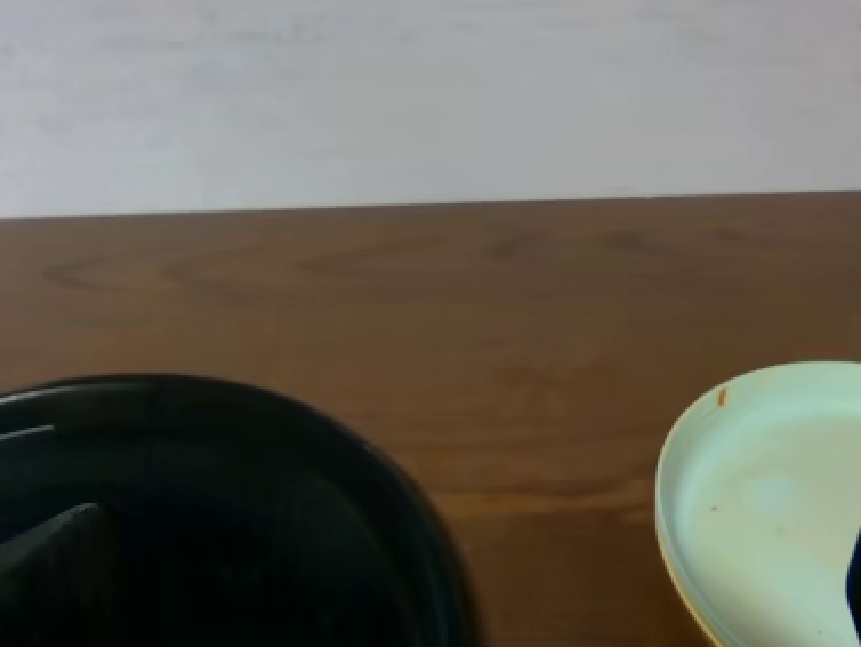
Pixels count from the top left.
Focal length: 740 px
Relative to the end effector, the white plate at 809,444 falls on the right.
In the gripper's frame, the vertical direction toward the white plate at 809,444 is down.
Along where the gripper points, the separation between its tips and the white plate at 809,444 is 21 cm.
